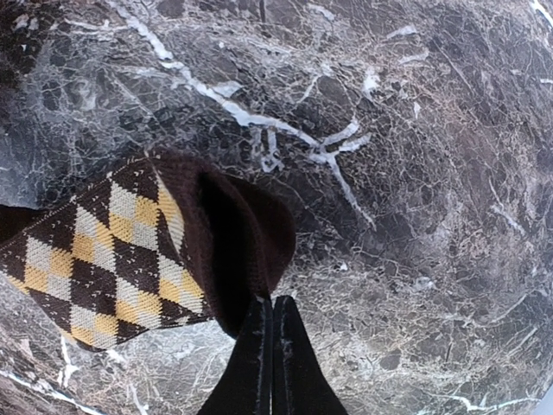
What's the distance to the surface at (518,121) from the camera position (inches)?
5.9in
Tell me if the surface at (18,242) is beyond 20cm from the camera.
No
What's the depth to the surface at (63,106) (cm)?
13.1cm
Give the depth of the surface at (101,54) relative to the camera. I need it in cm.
12.9cm
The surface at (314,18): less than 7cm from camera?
No
